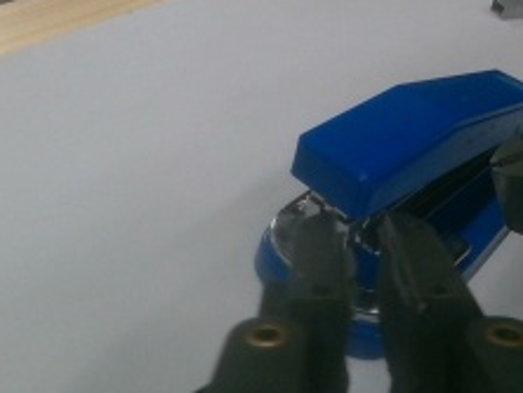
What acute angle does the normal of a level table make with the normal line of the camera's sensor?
about 44 degrees

